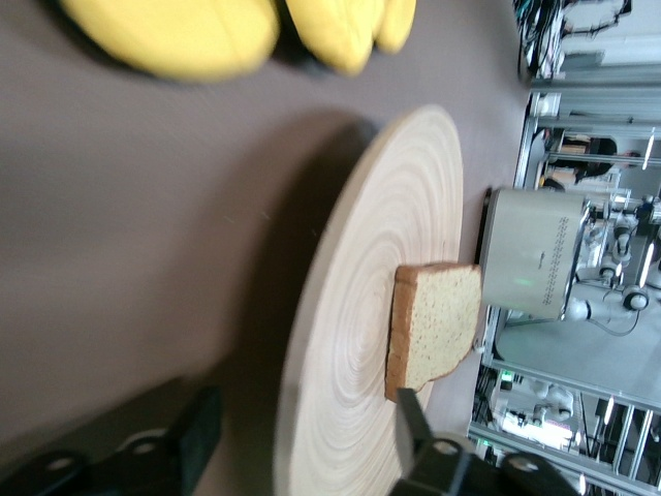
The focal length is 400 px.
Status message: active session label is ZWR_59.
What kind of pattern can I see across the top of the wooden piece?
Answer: It has concentric rings, like the growth rings of a tree.
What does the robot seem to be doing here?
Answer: Handling a slice of bread
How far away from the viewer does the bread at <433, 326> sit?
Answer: Approximately 12.9 inches
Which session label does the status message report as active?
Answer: The active session label is ZWR_59.
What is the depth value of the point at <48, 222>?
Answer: Approximately 4.0 inches
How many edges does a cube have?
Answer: Twelve edges
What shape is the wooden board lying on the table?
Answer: Round
